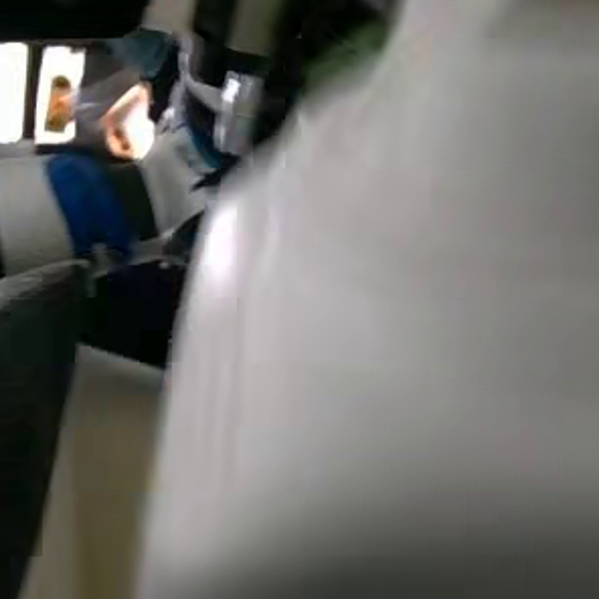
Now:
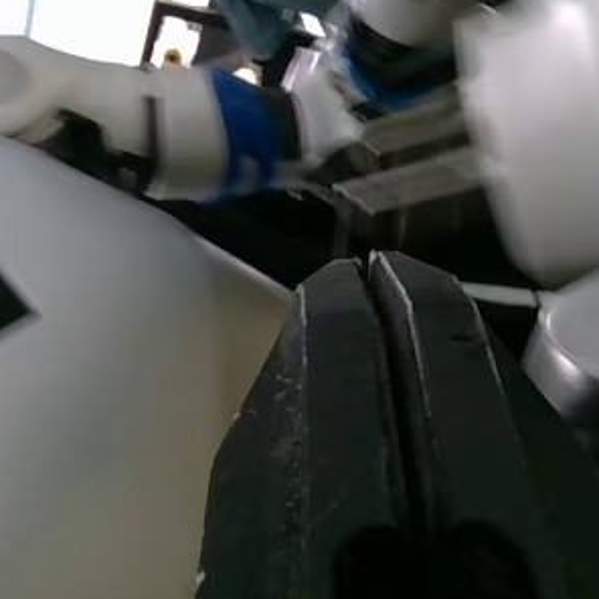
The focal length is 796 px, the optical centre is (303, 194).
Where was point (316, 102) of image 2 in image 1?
[164, 175]
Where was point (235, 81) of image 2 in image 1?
[78, 166]
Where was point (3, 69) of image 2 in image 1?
out of view
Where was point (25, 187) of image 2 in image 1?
out of view
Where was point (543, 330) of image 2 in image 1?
hidden
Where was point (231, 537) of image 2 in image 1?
on the gripper
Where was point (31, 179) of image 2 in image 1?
out of view
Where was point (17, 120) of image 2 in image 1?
out of view
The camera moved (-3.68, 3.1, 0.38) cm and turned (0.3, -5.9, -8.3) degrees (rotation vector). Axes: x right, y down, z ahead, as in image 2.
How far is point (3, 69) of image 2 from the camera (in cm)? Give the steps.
In image 1: out of view, so can't triangulate
Depth by eye ≈ 34.6 cm
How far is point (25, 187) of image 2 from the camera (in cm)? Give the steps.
In image 1: out of view, so can't triangulate
Depth by eye ≈ 29.0 cm
